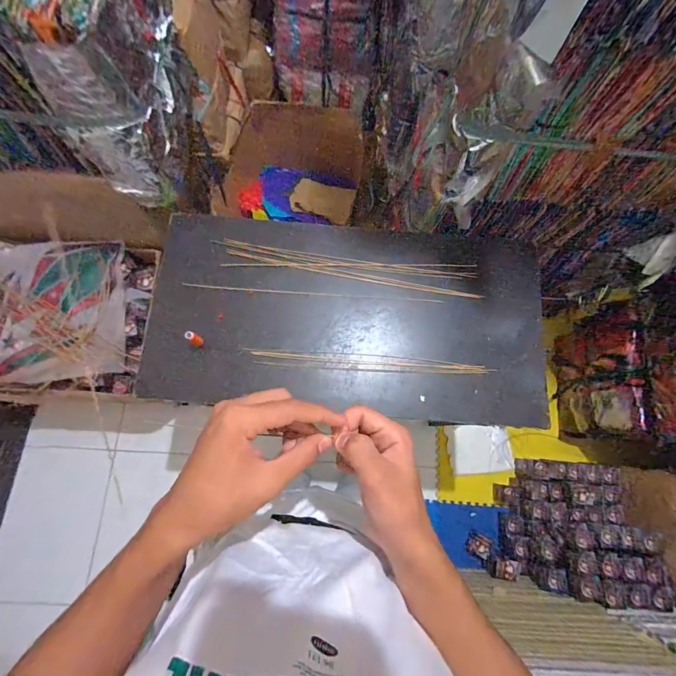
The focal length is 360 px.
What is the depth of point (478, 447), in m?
1.325
